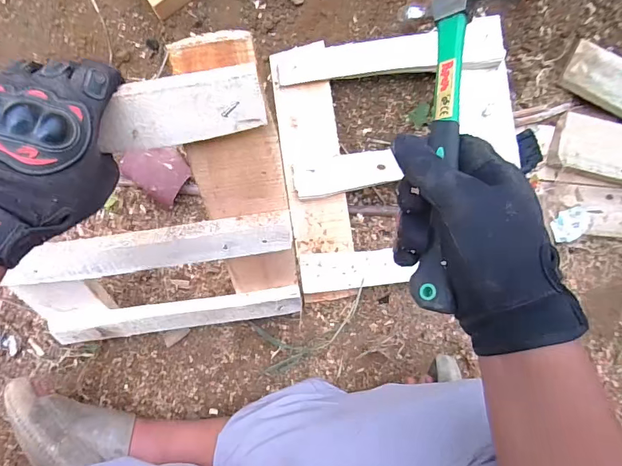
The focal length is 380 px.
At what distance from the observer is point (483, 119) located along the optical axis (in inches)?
23.65

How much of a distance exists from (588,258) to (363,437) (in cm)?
51.8

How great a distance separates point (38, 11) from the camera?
0.609 m

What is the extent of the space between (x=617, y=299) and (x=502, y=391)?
20.63 inches

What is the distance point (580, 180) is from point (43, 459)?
0.835m

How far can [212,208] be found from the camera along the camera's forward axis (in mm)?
411

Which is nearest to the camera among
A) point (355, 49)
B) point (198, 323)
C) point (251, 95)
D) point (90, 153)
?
point (90, 153)

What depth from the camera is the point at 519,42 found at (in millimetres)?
662

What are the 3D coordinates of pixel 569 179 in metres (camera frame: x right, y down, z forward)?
(0.418, -0.086, 0.636)

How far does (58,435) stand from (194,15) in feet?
2.011

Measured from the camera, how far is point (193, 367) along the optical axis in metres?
0.562

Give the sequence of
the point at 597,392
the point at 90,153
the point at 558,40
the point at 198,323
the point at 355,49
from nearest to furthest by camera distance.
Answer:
the point at 597,392, the point at 90,153, the point at 198,323, the point at 355,49, the point at 558,40

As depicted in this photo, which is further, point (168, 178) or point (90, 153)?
point (168, 178)

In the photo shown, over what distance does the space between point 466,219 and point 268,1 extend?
56.0 centimetres

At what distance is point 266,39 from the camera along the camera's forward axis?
0.622 metres

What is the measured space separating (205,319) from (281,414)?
0.597 ft

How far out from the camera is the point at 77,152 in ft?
0.846

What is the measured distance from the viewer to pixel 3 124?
9.34 inches

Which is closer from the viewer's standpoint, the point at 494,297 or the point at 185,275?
the point at 494,297

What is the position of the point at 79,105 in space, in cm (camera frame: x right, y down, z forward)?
(-16.0, -8.8, 26.1)

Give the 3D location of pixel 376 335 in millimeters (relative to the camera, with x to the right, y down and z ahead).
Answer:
(101, 159, 591)

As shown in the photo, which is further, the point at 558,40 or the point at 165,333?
the point at 558,40

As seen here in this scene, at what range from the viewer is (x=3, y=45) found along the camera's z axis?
1.994ft
